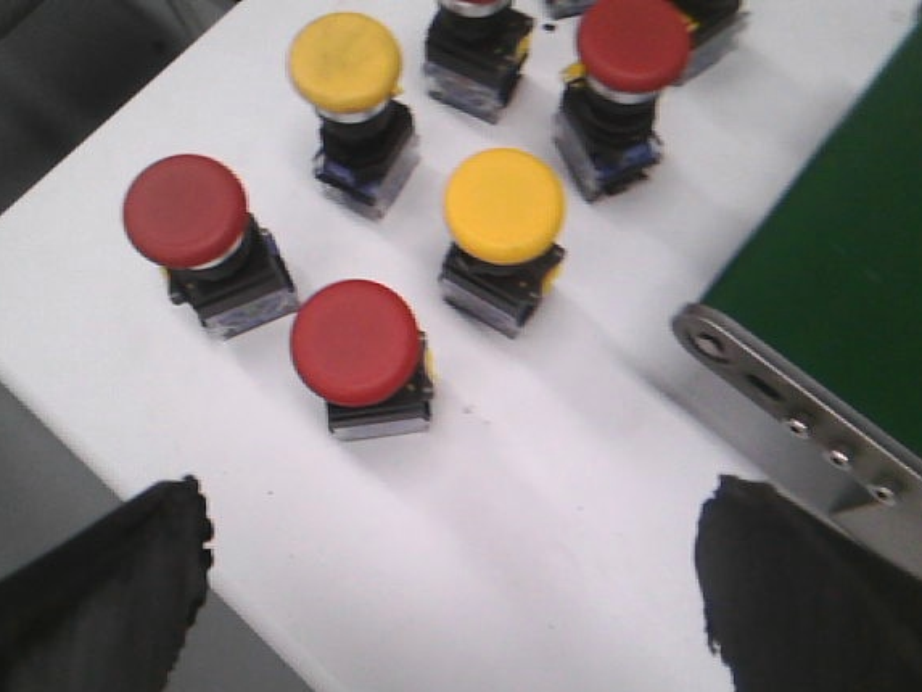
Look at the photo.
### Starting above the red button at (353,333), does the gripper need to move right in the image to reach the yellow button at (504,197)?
yes

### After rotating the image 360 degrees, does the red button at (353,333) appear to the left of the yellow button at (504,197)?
yes

